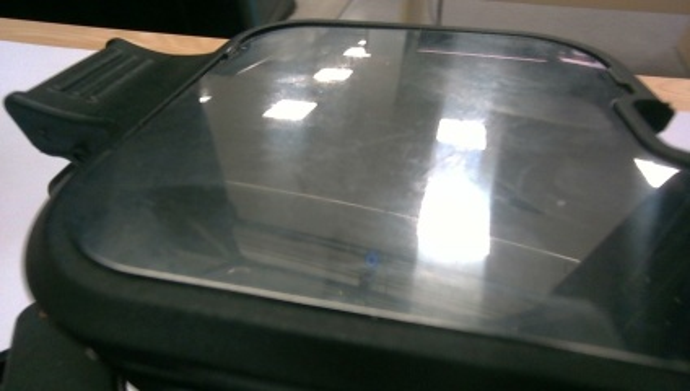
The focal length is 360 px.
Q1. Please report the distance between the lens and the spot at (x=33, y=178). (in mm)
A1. Around 211 mm

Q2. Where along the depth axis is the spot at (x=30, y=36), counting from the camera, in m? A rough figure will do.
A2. Around 0.39 m

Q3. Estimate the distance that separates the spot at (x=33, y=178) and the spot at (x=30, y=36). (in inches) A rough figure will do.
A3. Around 11 in

